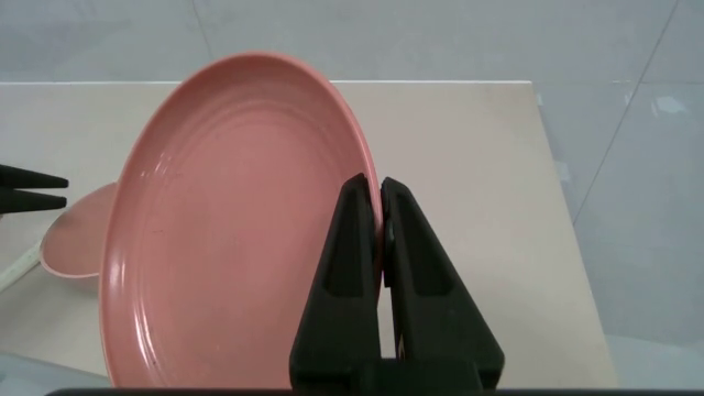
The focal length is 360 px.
### How far off is point (669, 197) from whoever took this picture?
I'd say 0.698 m.

### I'd like the distance from the camera to point (468, 135).
Depth: 0.524 m.

### how far away is point (415, 77) from the camera in this shot
Around 0.659 m.

### Estimate the camera's range to point (178, 54).
About 0.759 m.

### Tell me the distance from the viewpoint to point (604, 256).
The depth is 0.838 m.

